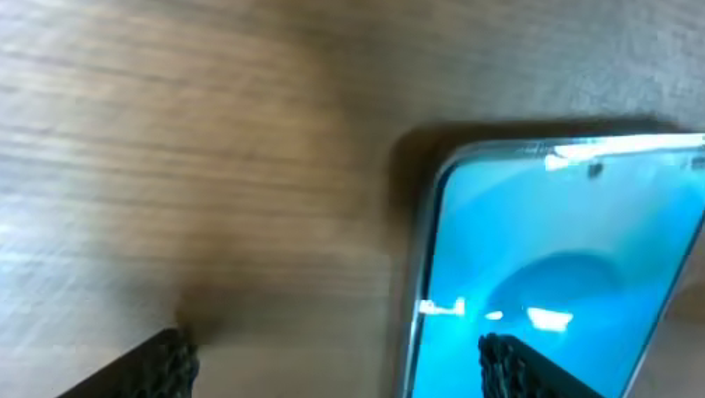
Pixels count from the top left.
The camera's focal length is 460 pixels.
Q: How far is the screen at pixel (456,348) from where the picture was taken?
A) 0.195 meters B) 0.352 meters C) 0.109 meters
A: C)
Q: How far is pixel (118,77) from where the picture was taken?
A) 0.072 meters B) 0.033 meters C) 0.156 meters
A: A)
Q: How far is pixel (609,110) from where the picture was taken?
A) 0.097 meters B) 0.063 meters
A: A)
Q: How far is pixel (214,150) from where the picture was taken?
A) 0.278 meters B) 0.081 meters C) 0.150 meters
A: B)
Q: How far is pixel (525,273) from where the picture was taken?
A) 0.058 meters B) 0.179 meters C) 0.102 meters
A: C)
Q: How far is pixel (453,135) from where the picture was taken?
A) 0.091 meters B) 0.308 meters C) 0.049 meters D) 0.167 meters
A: A)
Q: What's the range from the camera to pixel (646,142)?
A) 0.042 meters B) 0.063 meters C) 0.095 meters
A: C)
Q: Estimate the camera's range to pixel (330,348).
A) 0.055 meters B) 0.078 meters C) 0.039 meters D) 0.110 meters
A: D)
